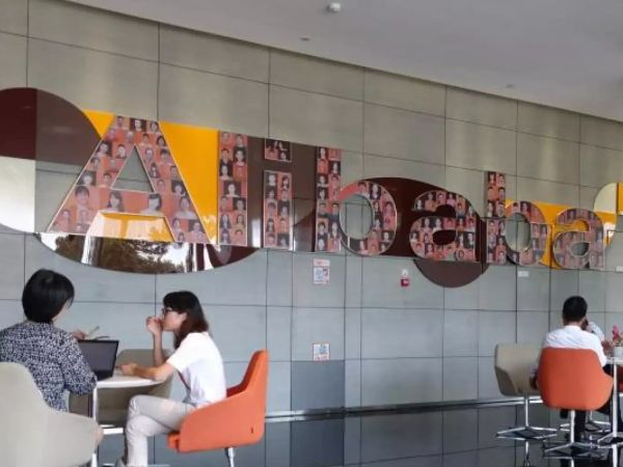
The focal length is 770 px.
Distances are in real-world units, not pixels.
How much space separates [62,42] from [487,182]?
5228 millimetres

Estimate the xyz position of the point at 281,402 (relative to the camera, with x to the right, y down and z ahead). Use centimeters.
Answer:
(-30, 175, 799)

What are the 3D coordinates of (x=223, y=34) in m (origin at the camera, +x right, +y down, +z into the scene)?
(-0.88, -2.00, 7.79)

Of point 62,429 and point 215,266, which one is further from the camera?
point 215,266

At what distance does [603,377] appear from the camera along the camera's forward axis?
5.62 m

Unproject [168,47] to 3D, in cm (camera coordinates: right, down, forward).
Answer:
(-141, -184, 767)

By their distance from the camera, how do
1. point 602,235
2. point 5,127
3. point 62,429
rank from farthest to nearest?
1. point 602,235
2. point 5,127
3. point 62,429

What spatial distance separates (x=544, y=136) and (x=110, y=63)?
5762mm

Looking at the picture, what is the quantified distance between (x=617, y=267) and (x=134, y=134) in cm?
697

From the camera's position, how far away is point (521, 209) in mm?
9837

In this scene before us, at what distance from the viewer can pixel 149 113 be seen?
7526 mm

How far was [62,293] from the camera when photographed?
3720 millimetres

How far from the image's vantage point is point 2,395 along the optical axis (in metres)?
3.37

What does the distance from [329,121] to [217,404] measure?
4.99 meters

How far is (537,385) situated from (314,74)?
4229mm

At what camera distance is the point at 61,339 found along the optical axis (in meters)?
3.67

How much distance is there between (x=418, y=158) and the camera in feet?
29.9

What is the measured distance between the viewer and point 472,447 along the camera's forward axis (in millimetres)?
6265

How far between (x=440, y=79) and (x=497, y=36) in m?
1.49

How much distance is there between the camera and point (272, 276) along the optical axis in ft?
26.4

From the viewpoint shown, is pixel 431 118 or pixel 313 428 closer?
pixel 313 428

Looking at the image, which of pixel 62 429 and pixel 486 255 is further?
pixel 486 255

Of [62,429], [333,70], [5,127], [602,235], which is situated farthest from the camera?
[602,235]
